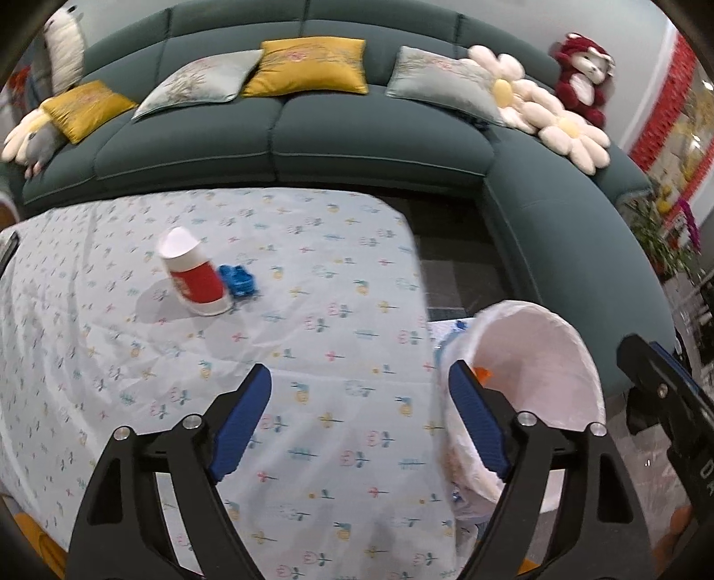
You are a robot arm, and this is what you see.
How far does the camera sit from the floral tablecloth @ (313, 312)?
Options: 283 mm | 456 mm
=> 283 mm
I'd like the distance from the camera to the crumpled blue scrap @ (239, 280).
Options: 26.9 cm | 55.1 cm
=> 26.9 cm
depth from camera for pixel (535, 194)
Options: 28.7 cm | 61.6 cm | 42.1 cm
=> 61.6 cm
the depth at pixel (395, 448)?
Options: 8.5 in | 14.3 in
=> 8.5 in
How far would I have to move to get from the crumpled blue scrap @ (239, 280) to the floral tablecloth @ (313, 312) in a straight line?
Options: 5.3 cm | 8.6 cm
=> 8.6 cm
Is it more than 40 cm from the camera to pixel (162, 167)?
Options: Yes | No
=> Yes
